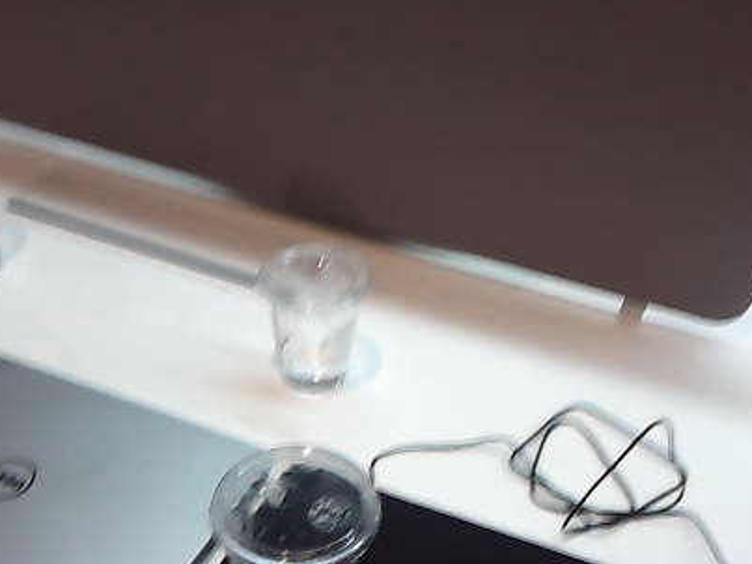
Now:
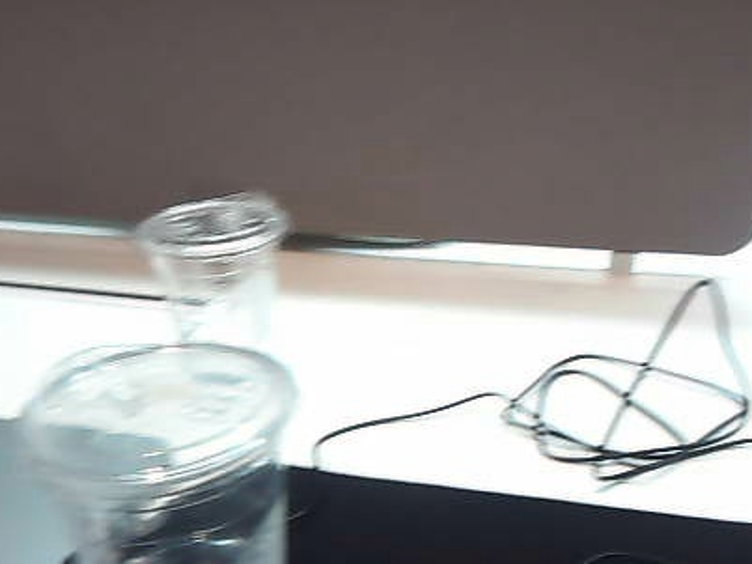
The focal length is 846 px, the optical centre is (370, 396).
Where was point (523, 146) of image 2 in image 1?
[570, 212]
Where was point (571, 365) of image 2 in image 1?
[569, 416]
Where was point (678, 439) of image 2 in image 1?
[630, 505]
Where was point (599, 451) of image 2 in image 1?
[573, 506]
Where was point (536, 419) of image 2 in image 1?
[532, 469]
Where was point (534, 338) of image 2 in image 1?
[547, 383]
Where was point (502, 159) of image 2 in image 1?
[552, 217]
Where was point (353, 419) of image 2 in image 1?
[400, 440]
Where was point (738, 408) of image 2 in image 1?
[677, 482]
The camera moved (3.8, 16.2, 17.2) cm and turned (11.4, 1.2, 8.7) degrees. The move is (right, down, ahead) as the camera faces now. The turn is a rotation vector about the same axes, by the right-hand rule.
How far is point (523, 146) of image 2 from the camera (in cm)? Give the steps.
In image 1: (570, 212)
Lens distortion: small
With the camera's turn undone = (570, 212) rotated by (-11.4, -1.2, -8.7) degrees = (530, 357)
Parallax in y = 357 − 146 = 211 px
Pixels from centre = 357 − 396 = -39 px
Depth = (focal length × move down − pixels from centre × move ahead) ÷ parallax = (846 × 16.2 − (-39) × 17.2) ÷ 211 = (13705.2 − (-670.8)) ÷ 211 = 14376 ÷ 211 = 68.1 cm
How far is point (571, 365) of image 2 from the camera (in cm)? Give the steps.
In image 1: (569, 416)
Lens distortion: small
With the camera's turn undone = (569, 416) rotated by (-11.4, -1.2, -8.7) degrees = (568, 556)
Parallax in y = 556 − 365 = 191 px
Pixels from centre = 556 − 396 = 160 px
Depth = (focal length × move down − pixels from centre × move ahead) ÷ parallax = (846 × 16.2 − 160 × 17.2) ÷ 191 = (13705.2 − 2752) ÷ 191 = 10953.2 ÷ 191 = 57.3 cm
